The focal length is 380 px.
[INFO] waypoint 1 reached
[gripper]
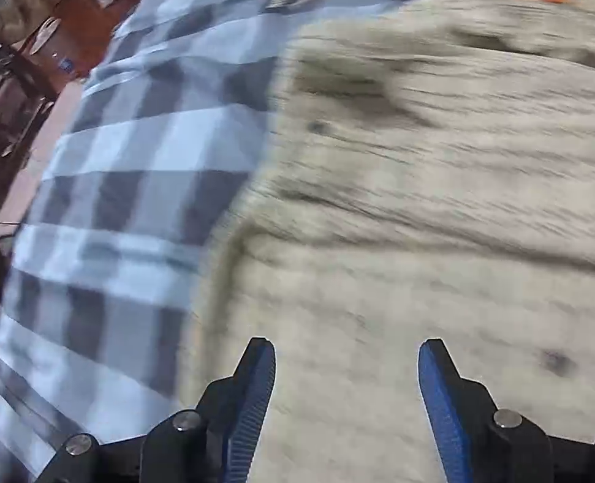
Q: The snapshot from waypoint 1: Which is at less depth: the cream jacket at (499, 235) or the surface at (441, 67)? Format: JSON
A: {"value": "cream jacket at (499, 235)"}
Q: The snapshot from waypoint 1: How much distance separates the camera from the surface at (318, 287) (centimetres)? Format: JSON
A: {"value_cm": 28.3}
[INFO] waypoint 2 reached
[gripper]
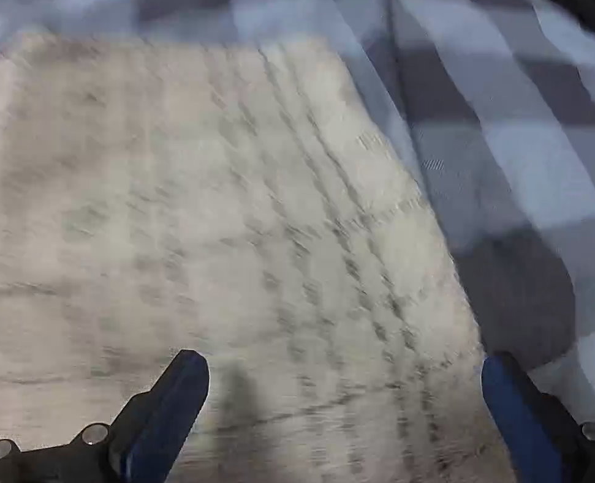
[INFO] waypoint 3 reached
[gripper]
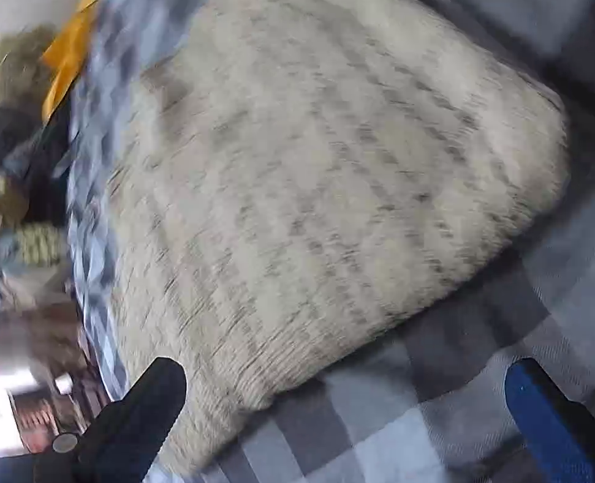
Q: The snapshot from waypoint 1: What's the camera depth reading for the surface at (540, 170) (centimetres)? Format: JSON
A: {"value_cm": 24.2}
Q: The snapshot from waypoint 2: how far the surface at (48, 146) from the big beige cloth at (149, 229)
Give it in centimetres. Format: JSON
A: {"value_cm": 11.3}
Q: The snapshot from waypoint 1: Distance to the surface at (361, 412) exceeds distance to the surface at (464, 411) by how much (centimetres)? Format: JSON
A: {"value_cm": 16.8}
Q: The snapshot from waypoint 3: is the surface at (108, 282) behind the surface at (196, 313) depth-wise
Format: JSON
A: {"value": true}
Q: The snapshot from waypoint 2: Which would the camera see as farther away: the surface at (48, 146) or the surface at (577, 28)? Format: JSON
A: {"value": "surface at (577, 28)"}
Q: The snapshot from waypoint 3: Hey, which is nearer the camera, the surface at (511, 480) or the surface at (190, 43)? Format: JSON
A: {"value": "surface at (511, 480)"}
